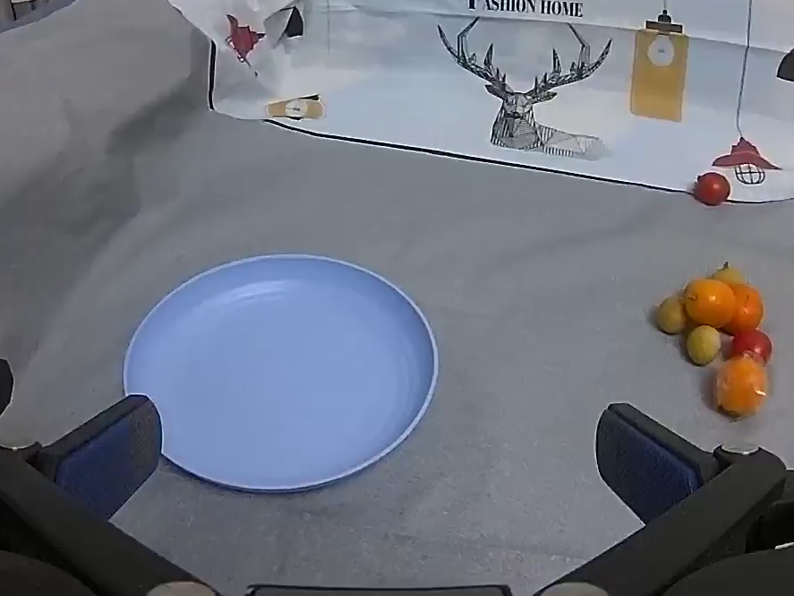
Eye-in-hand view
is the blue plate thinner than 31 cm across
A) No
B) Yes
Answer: B
